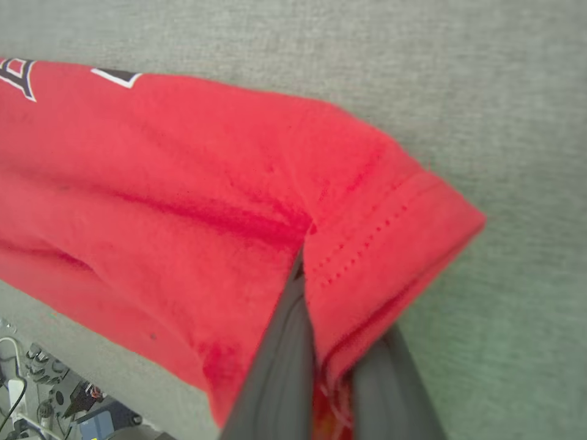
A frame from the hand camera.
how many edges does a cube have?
twelve edges

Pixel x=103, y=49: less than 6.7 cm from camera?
No.

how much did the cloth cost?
can't tell from a photo

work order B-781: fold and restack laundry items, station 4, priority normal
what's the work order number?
the work order number is B-781.

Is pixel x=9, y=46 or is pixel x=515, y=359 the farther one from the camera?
Pixel x=9, y=46.

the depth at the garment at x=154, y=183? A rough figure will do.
16 cm.

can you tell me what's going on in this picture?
a gripper is at the stitched edge of a piece of red fabric with some dark, white-edged lettering, lying over a plain greyish surface, with some clutter in the bottom left corner.

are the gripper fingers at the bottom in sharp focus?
no, they're blurry

